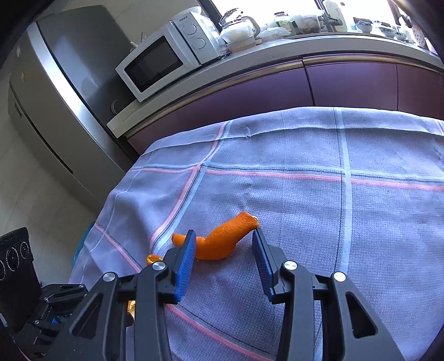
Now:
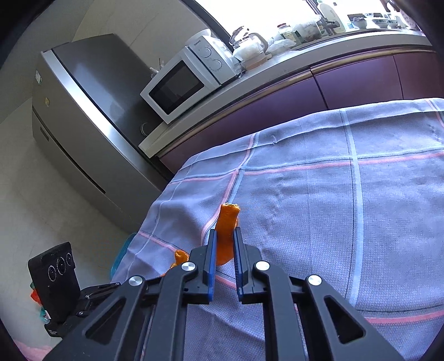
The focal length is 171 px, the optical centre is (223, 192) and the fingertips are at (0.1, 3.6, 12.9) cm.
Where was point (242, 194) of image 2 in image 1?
[200, 199]
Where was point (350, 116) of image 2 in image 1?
[347, 118]
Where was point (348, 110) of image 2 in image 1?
[344, 111]
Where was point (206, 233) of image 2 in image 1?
[155, 241]
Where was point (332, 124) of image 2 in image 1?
[323, 124]
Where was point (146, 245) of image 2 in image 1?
[100, 241]
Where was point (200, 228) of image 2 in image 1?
[149, 234]
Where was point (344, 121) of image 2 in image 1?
[338, 123]
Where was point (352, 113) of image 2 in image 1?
[350, 116]
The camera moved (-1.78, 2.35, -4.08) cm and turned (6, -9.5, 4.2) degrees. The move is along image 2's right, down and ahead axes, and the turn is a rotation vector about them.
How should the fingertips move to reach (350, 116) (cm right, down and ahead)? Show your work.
Same point in image 1: (347, 118)
Lens distortion: too large to triangulate
Depth ≈ 16.6 cm
Right of the camera ≈ 17.3 cm
Down from the camera ≈ -10.3 cm
From the fingertips = (right, down, depth) − fingertips = (17.3, -10.3, 16.6) − (0.1, 3.6, 12.9) = (17.2, -13.9, 3.7) cm
Between the fingers? no
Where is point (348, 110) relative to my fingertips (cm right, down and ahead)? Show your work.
Same point in image 1: (344, 111)
Lens distortion: too large to triangulate
Depth ≈ 17.1 cm
Right of the camera ≈ 17.6 cm
Down from the camera ≈ -11.4 cm
From the fingertips = (right, down, depth) − fingertips = (17.6, -11.4, 17.1) − (0.1, 3.6, 12.9) = (17.5, -15.0, 4.2) cm
Between the fingers? no
